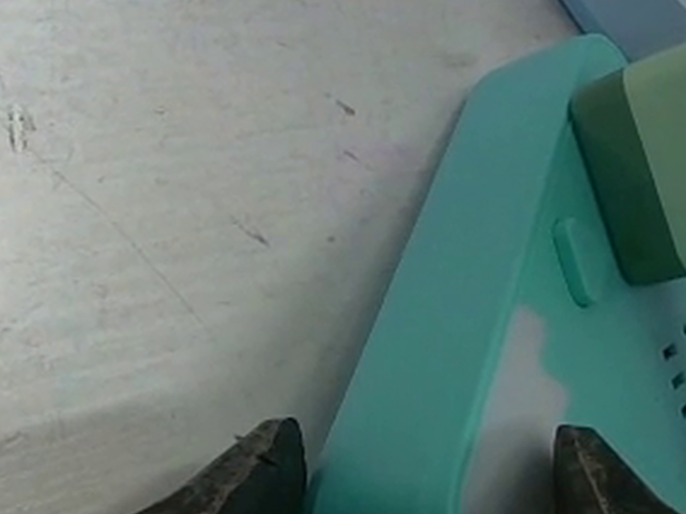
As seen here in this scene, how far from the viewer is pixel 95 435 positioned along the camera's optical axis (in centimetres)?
15.7

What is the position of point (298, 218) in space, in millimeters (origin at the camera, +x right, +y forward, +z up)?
(-8, 188, 7)

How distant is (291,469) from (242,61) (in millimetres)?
85

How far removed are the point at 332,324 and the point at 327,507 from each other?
0.054 m

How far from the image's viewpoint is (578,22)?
9.70 inches

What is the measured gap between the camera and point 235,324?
175 mm

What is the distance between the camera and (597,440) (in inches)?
5.07

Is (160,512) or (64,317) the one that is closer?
(160,512)

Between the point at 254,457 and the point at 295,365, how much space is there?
5.4cm

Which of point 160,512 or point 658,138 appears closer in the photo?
point 160,512

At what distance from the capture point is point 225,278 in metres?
0.176

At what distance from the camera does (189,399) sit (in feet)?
0.548

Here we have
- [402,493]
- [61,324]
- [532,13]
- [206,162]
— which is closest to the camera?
[402,493]

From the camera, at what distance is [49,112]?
6.51 inches

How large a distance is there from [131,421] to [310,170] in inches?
2.42

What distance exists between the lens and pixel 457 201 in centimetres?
17.7

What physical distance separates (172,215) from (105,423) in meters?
0.038

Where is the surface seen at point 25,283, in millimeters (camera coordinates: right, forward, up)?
(-50, 157, -5)

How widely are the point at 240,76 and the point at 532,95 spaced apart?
57 mm

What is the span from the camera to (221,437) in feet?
0.553

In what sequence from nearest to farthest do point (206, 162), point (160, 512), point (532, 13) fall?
point (160, 512)
point (206, 162)
point (532, 13)

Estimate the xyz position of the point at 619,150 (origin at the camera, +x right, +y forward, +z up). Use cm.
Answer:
(5.1, 17.2, 2.0)

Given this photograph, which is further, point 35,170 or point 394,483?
point 35,170
